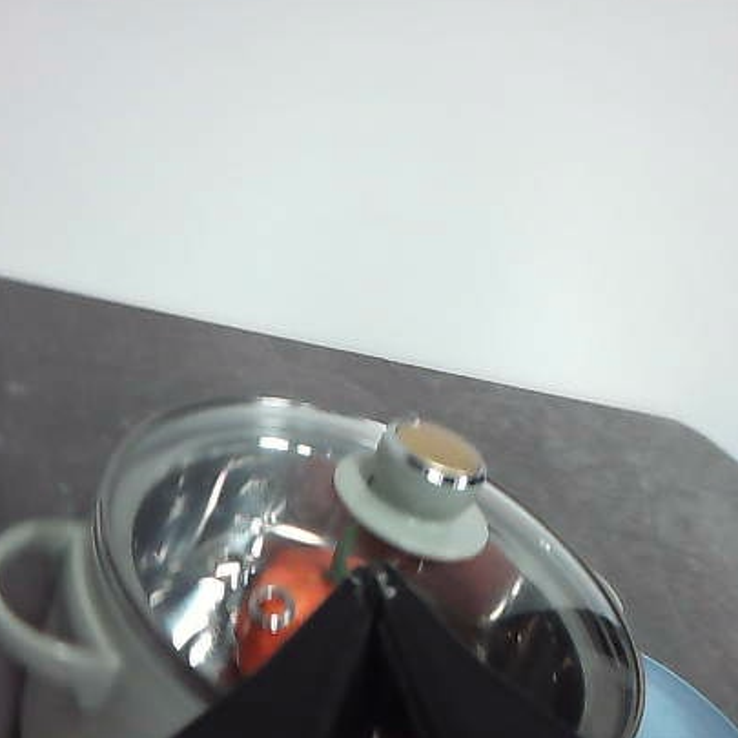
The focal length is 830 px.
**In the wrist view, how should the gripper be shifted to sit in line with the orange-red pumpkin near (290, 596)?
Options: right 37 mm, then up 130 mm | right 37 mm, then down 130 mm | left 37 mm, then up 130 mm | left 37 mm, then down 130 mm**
left 37 mm, then down 130 mm

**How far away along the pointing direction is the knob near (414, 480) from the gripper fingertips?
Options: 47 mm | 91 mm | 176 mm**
176 mm

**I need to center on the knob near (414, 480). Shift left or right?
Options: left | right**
right

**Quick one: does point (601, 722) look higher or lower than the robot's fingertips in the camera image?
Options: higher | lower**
lower

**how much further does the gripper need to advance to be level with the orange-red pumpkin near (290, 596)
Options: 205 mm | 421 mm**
205 mm

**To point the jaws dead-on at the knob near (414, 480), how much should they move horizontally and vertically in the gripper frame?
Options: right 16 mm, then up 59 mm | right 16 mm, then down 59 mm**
right 16 mm, then down 59 mm

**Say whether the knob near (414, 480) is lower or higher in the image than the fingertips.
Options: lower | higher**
higher

